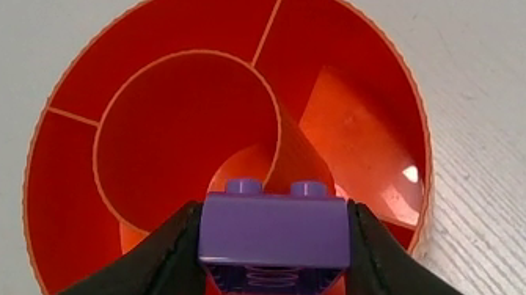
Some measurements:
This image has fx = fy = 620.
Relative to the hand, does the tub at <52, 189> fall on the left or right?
Left!
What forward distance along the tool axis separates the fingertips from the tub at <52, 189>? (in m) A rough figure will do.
Roughly 0.06m ahead of the tips.
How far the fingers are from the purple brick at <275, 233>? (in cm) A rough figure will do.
2cm from the fingertips.
